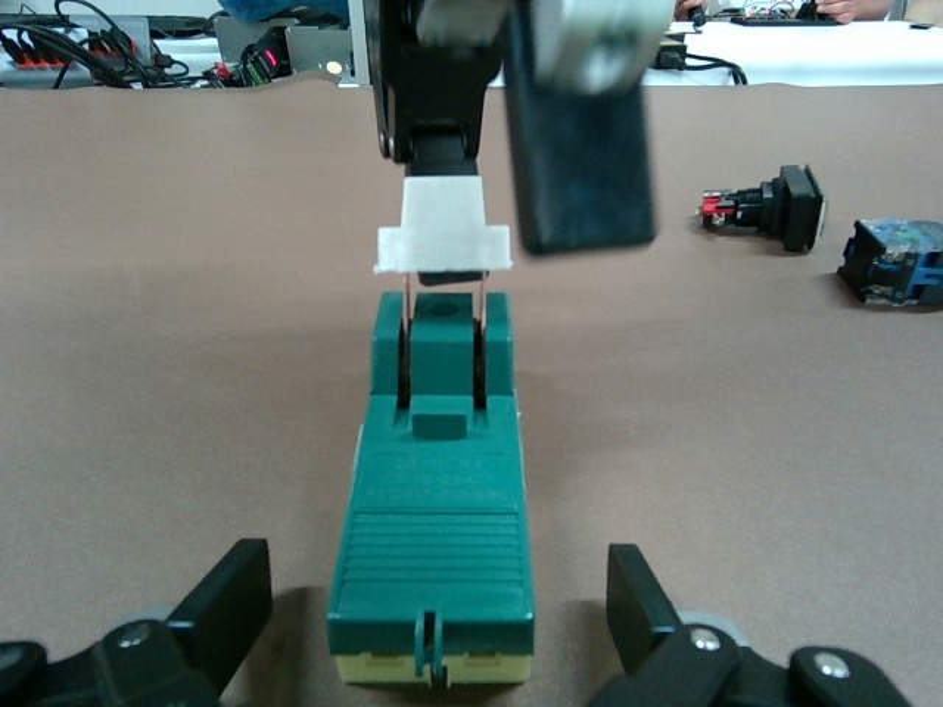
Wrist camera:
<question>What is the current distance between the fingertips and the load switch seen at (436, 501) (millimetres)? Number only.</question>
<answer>38</answer>
